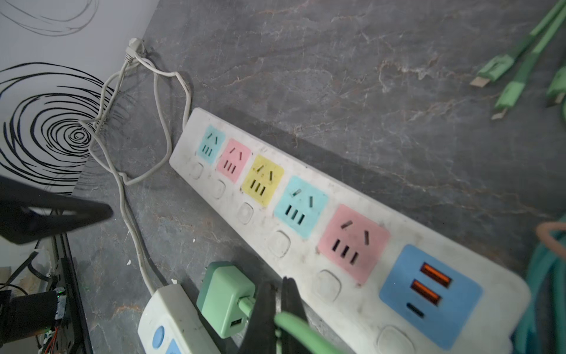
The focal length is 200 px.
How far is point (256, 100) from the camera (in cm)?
24.0
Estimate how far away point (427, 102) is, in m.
0.15
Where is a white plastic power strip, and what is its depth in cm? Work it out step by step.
Position in the image: (345, 291)
Opposite edges: (312, 307), (369, 198)
Size in the image = sqrt((369 - 312)**2 + (307 - 198)**2) = 123 px
True size ~ 7.6 cm
Depth = focal length * true size / size in the image = 200 * 7.6 / 123 = 12.4 cm
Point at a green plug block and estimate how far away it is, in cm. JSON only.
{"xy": [227, 285], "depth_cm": 16.9}
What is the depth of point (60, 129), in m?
0.50
